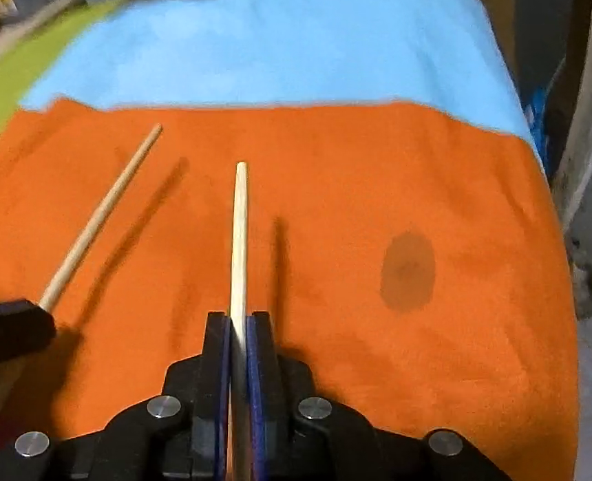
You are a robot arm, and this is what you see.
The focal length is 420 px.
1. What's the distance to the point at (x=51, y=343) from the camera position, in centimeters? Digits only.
15.8
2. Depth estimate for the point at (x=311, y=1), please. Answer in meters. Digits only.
0.277
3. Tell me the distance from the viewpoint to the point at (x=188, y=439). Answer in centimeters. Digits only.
7.5
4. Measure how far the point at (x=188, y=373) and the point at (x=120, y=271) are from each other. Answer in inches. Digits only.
3.9
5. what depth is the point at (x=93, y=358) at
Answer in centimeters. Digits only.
15.1
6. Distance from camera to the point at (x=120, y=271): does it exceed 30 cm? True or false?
false
